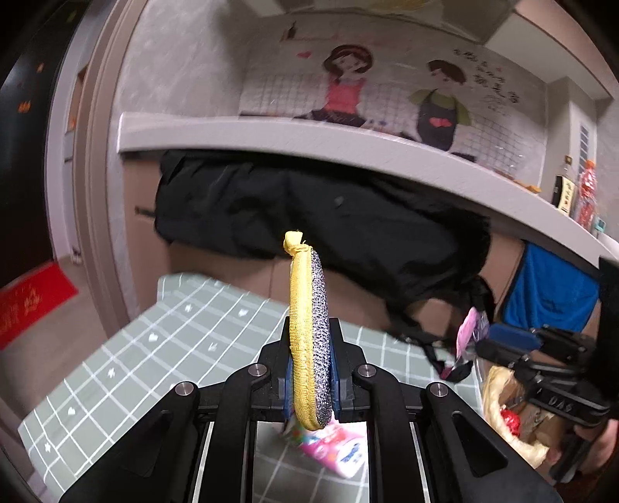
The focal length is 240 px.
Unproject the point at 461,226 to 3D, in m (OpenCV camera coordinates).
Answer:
(0.222, -0.052, 0.297)

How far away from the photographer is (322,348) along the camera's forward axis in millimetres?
86

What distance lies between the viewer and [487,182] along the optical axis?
267 mm

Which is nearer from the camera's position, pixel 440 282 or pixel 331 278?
pixel 440 282

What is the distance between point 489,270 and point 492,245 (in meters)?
0.046

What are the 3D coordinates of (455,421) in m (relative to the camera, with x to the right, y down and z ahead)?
(0.044, 0.048, 0.050)

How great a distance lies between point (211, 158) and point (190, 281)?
263mm

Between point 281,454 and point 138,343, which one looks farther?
point 138,343

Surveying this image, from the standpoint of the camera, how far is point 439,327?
39.7 cm

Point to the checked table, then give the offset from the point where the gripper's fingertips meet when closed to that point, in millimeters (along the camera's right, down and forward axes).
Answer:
[155,348], offset (-240, 100, 163)

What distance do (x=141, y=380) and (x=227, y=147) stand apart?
39.4 centimetres

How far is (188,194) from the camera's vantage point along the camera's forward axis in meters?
0.406

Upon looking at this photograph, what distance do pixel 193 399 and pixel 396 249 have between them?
1.068ft

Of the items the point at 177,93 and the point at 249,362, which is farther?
the point at 177,93

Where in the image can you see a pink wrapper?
(467, 327)

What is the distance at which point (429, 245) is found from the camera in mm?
324

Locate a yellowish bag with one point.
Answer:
(503, 406)

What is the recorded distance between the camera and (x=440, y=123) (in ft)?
2.295

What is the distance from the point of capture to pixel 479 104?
605 millimetres

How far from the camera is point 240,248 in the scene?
1.394 ft
